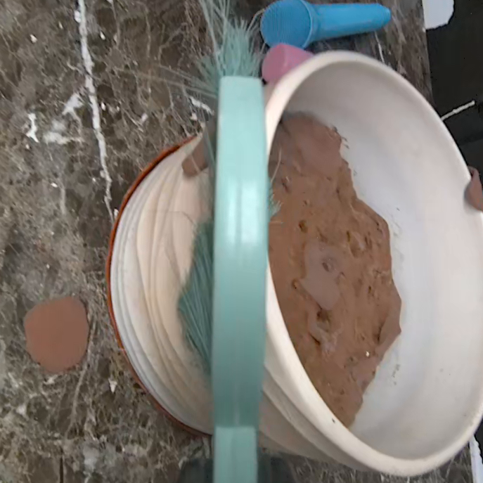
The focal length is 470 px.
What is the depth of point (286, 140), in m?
0.30
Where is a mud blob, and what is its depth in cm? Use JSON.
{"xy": [55, 321], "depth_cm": 29.5}
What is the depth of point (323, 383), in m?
0.27
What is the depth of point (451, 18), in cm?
71.9
